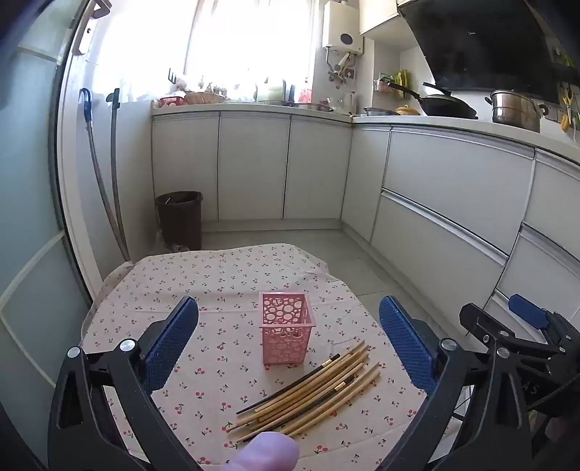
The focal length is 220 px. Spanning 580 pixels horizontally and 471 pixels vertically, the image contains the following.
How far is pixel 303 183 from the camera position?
4.427 feet

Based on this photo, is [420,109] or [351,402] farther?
[420,109]

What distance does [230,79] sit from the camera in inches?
57.55

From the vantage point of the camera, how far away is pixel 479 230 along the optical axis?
0.531m

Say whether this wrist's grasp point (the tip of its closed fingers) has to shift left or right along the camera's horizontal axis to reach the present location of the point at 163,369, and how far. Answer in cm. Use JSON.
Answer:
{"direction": "left", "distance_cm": 5.1}

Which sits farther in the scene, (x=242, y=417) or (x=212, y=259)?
(x=212, y=259)

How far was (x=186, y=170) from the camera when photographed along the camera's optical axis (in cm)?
113.8

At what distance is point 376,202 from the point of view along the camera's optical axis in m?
1.107

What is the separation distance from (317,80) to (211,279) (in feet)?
5.899

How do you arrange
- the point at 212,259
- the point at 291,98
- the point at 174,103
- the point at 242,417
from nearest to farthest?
1. the point at 242,417
2. the point at 212,259
3. the point at 174,103
4. the point at 291,98

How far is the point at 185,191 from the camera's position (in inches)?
44.90

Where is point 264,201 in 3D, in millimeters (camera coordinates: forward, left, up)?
(1343, 159, 216)

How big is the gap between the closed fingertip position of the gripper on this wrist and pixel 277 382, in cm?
25.3

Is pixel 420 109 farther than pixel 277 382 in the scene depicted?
Yes

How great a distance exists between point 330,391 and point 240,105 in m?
1.272

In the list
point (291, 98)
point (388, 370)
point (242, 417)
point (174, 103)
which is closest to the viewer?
point (242, 417)

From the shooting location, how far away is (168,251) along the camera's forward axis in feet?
3.208

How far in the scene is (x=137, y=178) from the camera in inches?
35.04

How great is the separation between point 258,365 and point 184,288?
0.845 feet

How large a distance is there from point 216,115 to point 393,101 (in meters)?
1.344

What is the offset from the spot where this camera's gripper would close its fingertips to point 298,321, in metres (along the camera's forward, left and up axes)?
(0.225, -0.014, -0.108)

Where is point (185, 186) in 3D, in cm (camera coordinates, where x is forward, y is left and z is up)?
(117.3, 60.9, 29.4)

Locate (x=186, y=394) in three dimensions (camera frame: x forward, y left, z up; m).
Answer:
(0.246, 0.154, -0.235)

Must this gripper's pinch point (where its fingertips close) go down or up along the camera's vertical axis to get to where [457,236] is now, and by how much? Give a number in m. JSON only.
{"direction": "up", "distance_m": 0.037}

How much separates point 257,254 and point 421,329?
587mm

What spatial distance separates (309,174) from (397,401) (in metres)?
1.263

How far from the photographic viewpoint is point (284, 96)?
144.2 centimetres
